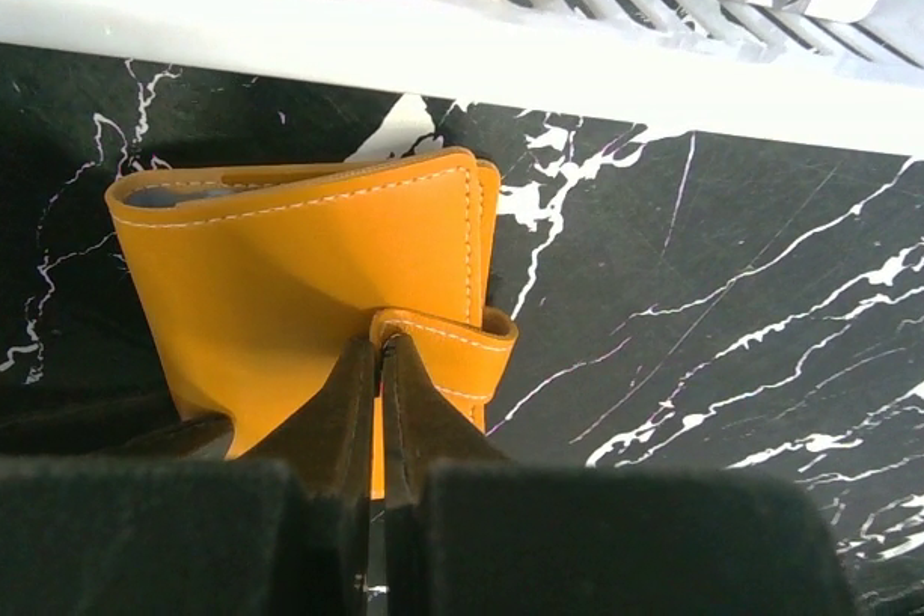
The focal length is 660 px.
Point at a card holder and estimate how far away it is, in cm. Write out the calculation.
Pixel: (288, 258)
Edges: (148, 318), (487, 279)
Size in the image = √((487 - 148)² + (318 - 279)²) = 341 px
Real size ≈ 7.3 cm
Depth = focal length × real size / size in the image = 660 × 7.3 / 341 = 14.1 cm
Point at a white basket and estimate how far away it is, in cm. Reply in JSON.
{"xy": [902, 85], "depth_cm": 9.2}
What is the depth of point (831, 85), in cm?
8.7
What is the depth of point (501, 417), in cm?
19.7
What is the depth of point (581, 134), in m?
0.137
